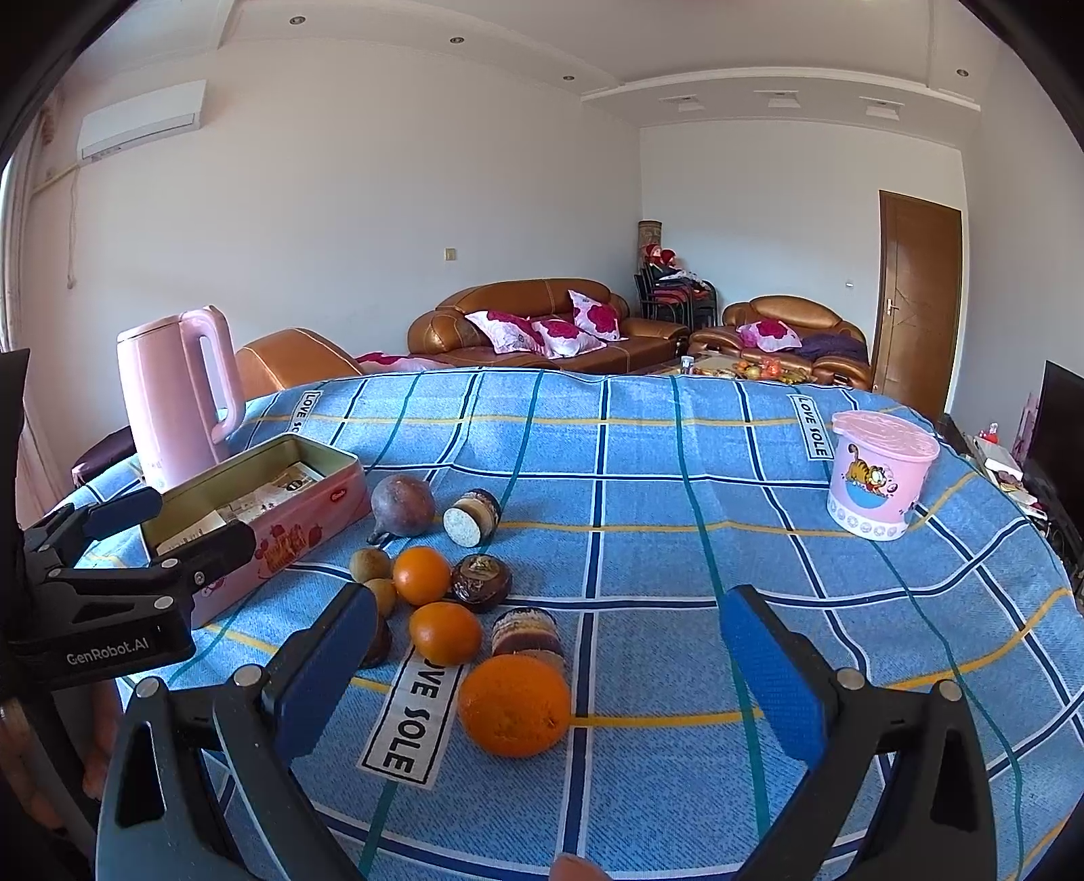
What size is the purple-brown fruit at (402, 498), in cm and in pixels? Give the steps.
Real size ≈ 4.4 cm
Edge pixels: (402, 474), (402, 536)
Apparent size = 536 − 474 = 62 px
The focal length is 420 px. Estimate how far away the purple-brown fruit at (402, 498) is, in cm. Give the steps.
Distance = focal length × real size ÷ apparent size = 420 × 4.4 ÷ 62 = 29.8 cm
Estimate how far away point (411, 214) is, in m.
2.240
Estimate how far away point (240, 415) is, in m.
0.400
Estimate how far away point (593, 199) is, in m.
3.328
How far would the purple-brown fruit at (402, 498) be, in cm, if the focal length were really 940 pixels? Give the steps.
Distance = focal length × real size ÷ apparent size = 940 × 4.4 ÷ 62 = 66.7 cm
